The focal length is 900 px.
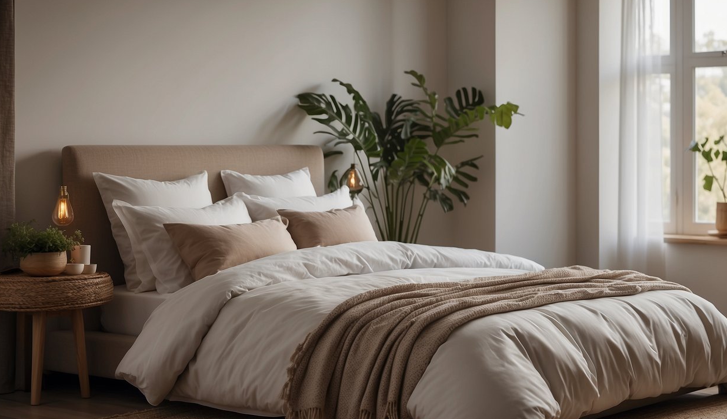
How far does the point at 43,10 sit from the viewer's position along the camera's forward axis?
429 cm

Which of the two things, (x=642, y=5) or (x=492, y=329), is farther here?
(x=642, y=5)

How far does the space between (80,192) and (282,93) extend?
65.2 inches

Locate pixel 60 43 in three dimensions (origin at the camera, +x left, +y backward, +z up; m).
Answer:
(1.47, -4.38, 0.80)

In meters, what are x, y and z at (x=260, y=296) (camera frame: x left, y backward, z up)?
(0.40, -3.49, -0.34)

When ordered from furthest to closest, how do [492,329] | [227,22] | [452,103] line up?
[452,103], [227,22], [492,329]

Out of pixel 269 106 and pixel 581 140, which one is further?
pixel 581 140

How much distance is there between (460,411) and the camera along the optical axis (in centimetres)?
278

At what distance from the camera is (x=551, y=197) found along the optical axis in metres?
6.70

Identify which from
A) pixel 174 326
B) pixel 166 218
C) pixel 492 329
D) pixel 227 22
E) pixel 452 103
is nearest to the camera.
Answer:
pixel 492 329

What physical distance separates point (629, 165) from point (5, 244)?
447 centimetres

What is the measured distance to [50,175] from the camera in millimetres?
4317

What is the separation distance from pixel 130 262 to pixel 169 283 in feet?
0.94

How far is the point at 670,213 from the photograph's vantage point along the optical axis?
6.76 meters

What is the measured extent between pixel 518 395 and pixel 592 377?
474 mm

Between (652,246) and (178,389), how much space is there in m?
4.20

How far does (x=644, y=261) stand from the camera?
6594 mm

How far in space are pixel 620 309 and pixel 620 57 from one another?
12.2 ft

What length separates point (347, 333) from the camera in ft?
10.3

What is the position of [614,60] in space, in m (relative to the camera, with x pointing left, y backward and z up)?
(-1.89, -6.75, 1.12)

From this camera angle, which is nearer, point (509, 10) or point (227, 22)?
point (227, 22)

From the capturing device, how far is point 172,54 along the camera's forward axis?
4933 millimetres

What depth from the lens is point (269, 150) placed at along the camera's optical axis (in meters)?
5.30
